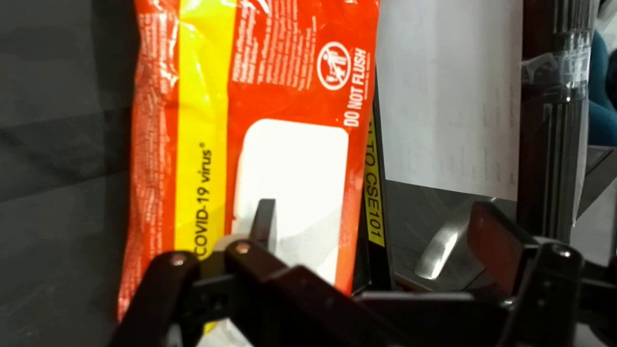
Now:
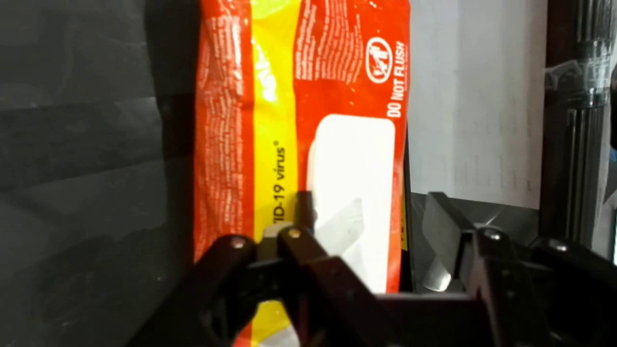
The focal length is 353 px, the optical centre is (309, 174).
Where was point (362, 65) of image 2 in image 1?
[313, 70]
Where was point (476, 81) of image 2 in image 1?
[459, 70]
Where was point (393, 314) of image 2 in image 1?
on the gripper
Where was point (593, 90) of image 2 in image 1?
[569, 84]
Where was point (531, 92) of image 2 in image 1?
[512, 83]
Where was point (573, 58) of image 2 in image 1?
[549, 50]
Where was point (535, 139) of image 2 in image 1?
[516, 132]
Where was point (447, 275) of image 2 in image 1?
[439, 264]
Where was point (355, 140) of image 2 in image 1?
[308, 144]
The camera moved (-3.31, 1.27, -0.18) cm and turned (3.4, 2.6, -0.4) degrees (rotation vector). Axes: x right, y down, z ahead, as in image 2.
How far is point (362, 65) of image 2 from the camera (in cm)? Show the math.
Same point in image 1: (313, 70)
Lens distortion: small
Without the rotation = (313, 70) rotated by (-3.4, -2.6, 0.4) degrees = (298, 92)
Parallax in x = 298 − 362 = -64 px
Pixels from centre = 298 − 309 = -11 px
Depth = (focal length × move right − pixels from centre × move ahead) / parallax = (353 × (-3.31) − (-11) × (-0.18)) / (-64) = (-1168.43 − 1.98) / (-64) = -1170.41 / (-64) = 18.3 cm
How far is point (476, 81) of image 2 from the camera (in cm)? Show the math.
Same point in image 1: (459, 70)
Lens distortion: small
Without the rotation = (459, 70) rotated by (-3.4, -2.6, 0.4) degrees = (439, 95)
Parallax in x = 439 − 476 = -37 px
Pixels from centre = 439 − 309 = 130 px
Depth = (focal length × move right − pixels from centre × move ahead) / parallax = (353 × (-3.31) − 130 × (-0.18)) / (-37) = (-1168.43 − (-23.4)) / (-37) = -1145.03 / (-37) = 30.9 cm
